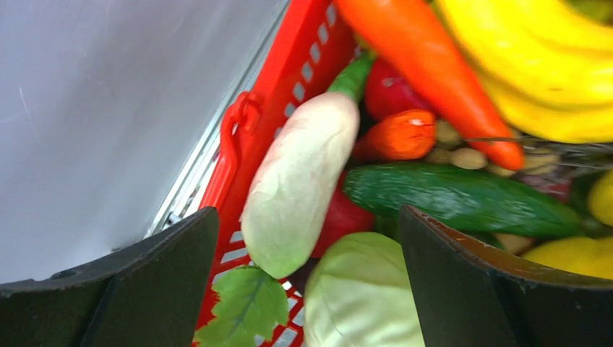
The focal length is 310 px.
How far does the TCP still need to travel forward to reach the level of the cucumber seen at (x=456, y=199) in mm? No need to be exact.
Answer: 38mm
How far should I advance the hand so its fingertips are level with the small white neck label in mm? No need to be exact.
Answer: not in the image
